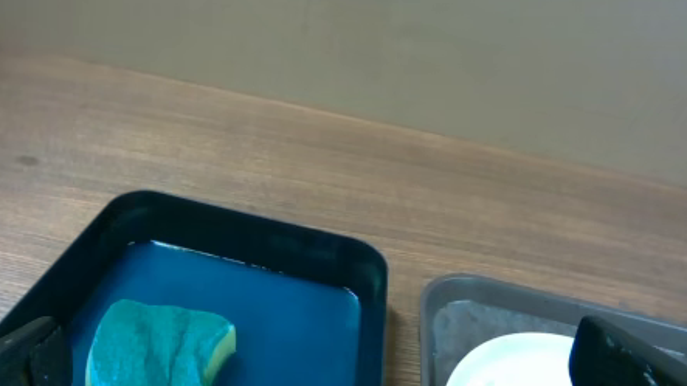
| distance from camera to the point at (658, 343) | 37.5 cm. |
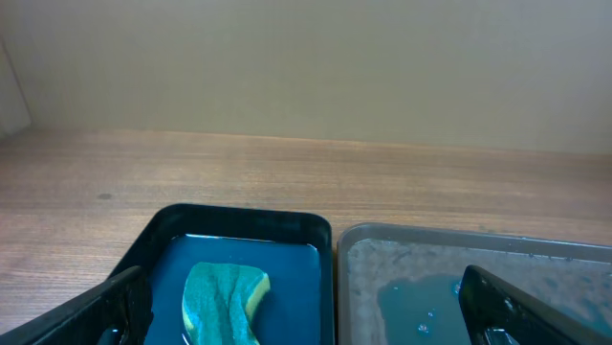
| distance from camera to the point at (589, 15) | 51.5 cm. |
